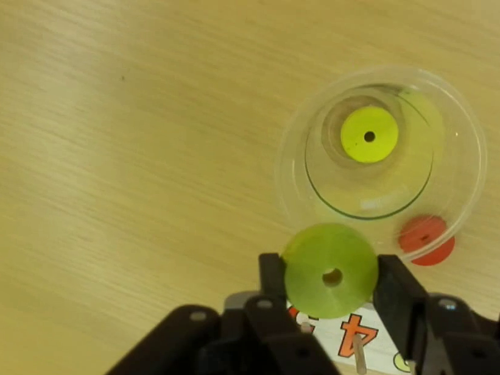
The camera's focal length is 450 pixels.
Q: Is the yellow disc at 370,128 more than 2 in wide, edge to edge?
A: nope
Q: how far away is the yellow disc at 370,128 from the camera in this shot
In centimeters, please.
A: The yellow disc at 370,128 sits about 29.7 cm away.
